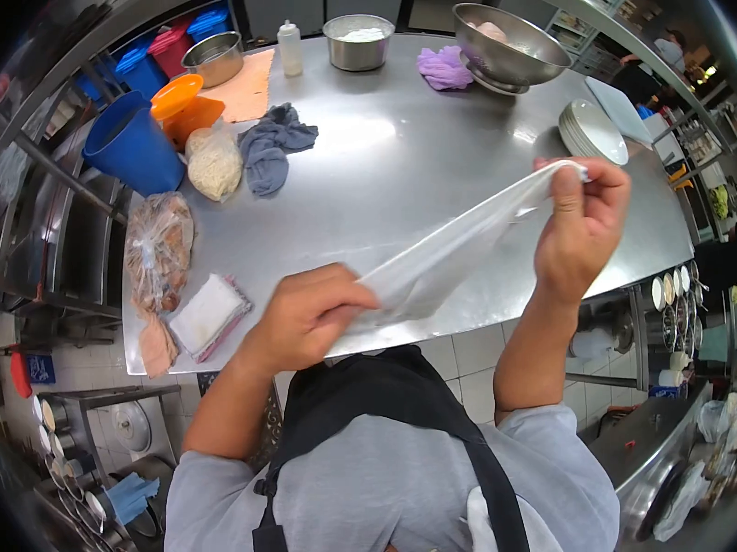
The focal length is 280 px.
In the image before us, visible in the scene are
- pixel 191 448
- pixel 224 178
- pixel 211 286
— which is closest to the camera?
pixel 191 448

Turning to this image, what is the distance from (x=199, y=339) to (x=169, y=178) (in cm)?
38.1

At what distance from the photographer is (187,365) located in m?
0.468

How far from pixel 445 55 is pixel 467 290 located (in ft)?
2.478

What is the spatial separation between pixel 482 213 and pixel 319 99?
0.676 m

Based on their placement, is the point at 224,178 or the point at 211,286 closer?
the point at 211,286

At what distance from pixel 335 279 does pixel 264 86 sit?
74.0 cm

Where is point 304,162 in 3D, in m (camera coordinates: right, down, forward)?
(-0.146, -0.259, 0.600)

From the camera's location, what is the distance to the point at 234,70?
631mm

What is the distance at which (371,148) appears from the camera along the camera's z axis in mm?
618

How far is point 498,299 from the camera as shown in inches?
21.64

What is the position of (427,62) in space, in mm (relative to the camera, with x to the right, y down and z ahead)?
(169, -646, 663)

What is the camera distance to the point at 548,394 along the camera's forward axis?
0.267 metres

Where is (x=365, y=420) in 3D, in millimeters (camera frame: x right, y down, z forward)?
(-5, 165, 293)

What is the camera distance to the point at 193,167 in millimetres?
512

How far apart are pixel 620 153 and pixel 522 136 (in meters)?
0.340

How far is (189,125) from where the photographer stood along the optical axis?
20.59 inches

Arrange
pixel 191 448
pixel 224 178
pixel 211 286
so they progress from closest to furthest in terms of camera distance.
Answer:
pixel 191 448
pixel 211 286
pixel 224 178

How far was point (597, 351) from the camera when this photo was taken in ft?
3.166

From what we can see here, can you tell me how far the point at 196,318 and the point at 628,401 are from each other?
2.754 meters

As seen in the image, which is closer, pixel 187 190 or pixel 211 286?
pixel 211 286

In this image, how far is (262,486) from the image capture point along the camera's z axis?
189 mm
